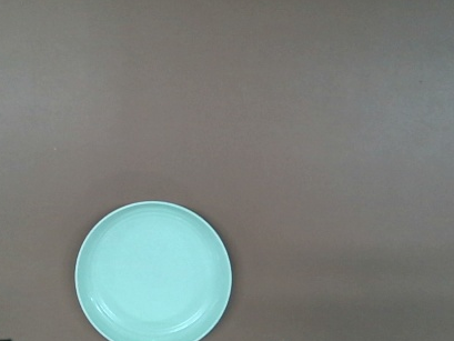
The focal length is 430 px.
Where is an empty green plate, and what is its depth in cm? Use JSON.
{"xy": [154, 277], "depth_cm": 56.1}
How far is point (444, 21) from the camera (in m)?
0.523
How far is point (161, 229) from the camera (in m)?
0.554
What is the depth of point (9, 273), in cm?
57.2
